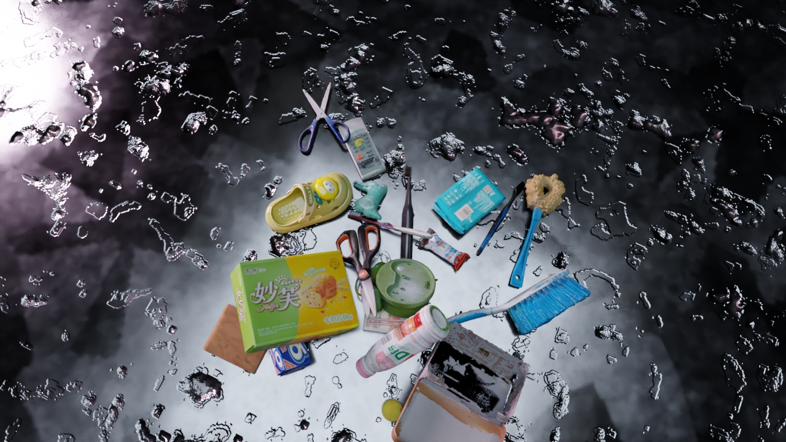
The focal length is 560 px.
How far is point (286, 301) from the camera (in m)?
1.020
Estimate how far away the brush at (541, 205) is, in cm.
117.0
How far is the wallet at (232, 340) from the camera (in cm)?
111.0
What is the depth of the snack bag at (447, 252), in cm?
115.7
